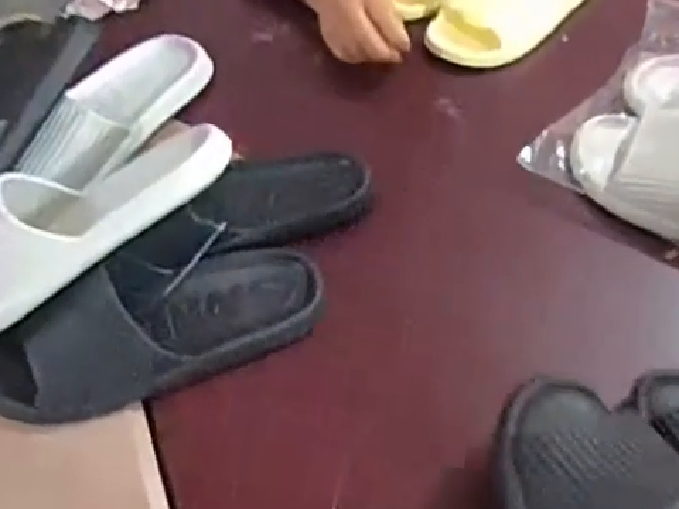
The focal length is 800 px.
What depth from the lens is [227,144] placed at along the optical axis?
2.068 feet

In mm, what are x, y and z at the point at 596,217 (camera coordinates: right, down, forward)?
(237, -35, 727)

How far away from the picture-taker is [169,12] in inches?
36.03

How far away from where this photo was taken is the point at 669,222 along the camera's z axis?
684 millimetres

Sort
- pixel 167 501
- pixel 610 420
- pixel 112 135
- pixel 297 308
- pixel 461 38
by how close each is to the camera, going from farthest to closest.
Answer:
pixel 461 38 > pixel 112 135 > pixel 297 308 > pixel 167 501 > pixel 610 420

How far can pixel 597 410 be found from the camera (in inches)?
21.10

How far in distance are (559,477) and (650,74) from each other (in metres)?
0.46

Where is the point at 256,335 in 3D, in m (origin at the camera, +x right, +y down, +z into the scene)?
(-0.065, 0.064, 0.640)

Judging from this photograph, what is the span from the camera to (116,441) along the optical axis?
61.1 cm

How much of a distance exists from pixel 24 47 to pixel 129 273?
314 mm

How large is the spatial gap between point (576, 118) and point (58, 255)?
18.34 inches

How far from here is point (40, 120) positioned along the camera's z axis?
68.9 centimetres

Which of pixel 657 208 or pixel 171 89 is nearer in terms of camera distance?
pixel 657 208

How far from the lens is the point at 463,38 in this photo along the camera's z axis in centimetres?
83.1

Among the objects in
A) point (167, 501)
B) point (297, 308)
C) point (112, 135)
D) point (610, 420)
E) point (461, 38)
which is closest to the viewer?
point (610, 420)

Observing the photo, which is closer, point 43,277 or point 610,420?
point 610,420

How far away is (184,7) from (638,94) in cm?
50.8

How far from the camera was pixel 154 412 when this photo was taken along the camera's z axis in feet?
2.05

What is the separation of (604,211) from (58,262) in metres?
0.47

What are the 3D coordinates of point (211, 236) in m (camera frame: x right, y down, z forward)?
(-0.104, -0.014, 0.661)

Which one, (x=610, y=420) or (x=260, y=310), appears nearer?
(x=610, y=420)

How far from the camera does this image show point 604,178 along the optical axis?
28.27 inches

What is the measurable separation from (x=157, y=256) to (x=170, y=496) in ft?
0.60
